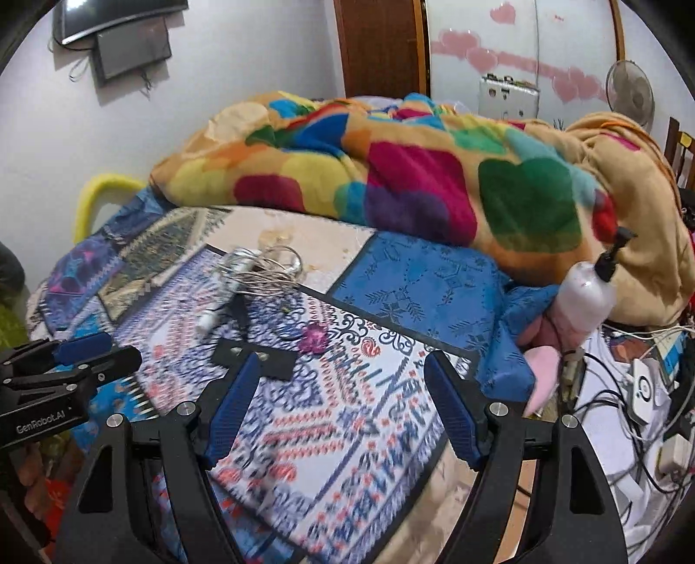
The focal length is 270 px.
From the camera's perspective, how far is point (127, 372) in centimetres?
12.6

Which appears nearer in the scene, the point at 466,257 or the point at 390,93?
the point at 466,257

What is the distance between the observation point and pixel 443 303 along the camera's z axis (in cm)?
21.2

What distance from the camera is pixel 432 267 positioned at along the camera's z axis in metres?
0.241

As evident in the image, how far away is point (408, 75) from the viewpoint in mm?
1819

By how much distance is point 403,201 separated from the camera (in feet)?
1.030

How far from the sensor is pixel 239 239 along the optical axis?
0.312 metres

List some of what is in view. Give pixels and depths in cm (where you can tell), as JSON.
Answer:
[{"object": "black case", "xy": [278, 364], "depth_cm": 19.0}, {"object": "fan", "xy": [629, 95]}, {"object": "pump bottle", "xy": [586, 295]}]

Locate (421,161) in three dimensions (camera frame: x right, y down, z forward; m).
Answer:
(0.107, -0.166, 0.312)

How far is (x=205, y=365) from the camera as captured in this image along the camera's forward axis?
19.7cm

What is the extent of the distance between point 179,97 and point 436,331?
5.209 feet

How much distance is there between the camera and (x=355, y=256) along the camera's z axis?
26.3 cm

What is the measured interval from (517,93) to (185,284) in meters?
1.693

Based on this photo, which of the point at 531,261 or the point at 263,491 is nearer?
the point at 263,491

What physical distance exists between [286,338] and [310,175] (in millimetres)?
266

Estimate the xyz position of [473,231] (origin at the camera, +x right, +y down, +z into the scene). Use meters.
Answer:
(0.154, -0.064, 0.276)

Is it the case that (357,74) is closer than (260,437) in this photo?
No

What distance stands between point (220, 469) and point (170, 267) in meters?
0.262
